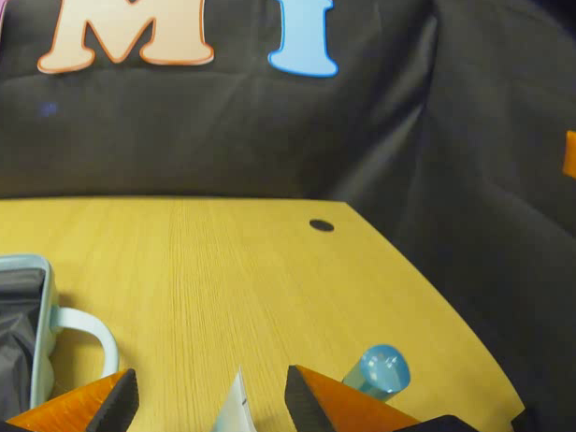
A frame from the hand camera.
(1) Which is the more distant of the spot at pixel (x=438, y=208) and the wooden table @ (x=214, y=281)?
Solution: the spot at pixel (x=438, y=208)
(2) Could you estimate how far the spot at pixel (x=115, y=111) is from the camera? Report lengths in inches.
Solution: 19.5 inches
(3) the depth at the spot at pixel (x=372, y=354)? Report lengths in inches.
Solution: 5.9 inches
